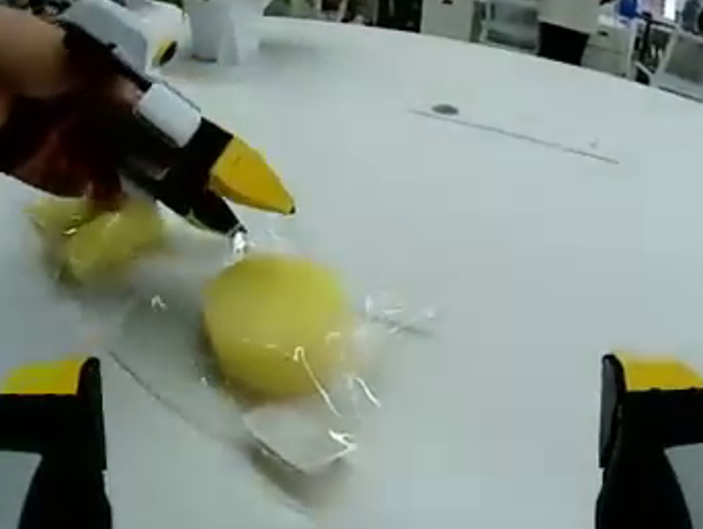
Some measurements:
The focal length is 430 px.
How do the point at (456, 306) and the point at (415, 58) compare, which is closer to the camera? The point at (456, 306)
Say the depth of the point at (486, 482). 7.3 inches
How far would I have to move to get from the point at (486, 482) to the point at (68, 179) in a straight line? 10.8 inches
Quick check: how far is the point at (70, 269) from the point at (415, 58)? 29.9 inches
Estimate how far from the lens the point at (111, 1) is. 7.6 inches
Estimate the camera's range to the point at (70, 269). 10.4 inches
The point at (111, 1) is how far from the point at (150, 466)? 10.2 inches
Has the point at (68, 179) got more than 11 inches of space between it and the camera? No
